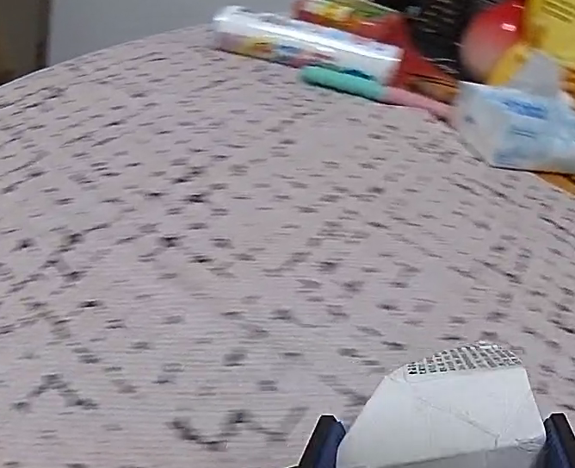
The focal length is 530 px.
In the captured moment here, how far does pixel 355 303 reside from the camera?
293 millimetres

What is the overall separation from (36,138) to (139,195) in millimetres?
119

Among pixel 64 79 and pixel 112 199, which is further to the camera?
pixel 64 79

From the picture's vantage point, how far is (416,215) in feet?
1.230

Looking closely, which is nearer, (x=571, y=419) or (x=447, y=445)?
(x=447, y=445)

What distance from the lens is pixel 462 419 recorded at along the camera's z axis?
103 mm

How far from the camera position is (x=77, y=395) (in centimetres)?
22.0

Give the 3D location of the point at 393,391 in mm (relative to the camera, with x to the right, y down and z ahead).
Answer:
(23, 35, 113)

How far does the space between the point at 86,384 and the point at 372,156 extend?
0.964 feet

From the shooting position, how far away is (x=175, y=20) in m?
1.308

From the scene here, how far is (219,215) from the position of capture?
0.340 meters

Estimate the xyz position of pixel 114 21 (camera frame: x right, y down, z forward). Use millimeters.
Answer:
(-550, -628, 1450)

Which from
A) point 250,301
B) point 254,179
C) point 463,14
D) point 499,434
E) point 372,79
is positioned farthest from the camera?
point 463,14

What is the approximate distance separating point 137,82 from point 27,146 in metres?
0.139

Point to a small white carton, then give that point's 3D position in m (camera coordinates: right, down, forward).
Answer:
[440,463], at (0.030, 0.047, 0.098)

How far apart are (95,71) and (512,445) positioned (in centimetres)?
49.6

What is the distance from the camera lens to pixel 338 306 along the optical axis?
0.952ft

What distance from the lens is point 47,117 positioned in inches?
15.82

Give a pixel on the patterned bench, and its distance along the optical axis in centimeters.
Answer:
(95, 277), 27.7 centimeters
